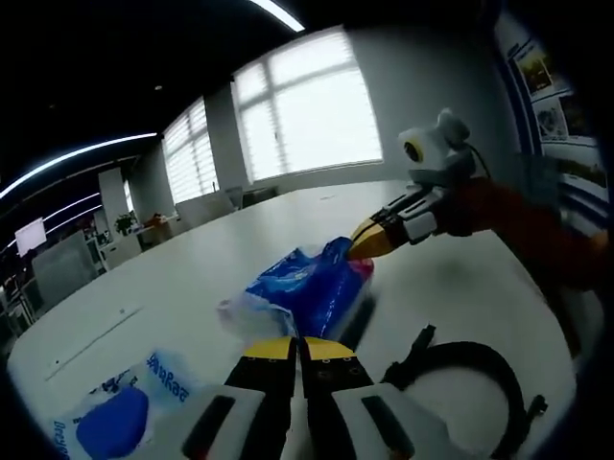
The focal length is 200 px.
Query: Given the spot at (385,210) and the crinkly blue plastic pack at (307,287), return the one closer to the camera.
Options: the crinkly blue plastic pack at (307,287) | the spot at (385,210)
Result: the crinkly blue plastic pack at (307,287)
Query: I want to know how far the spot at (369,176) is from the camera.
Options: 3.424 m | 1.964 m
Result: 1.964 m
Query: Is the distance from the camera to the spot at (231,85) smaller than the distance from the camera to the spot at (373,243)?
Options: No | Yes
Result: No
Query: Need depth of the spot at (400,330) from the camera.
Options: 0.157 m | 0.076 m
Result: 0.157 m
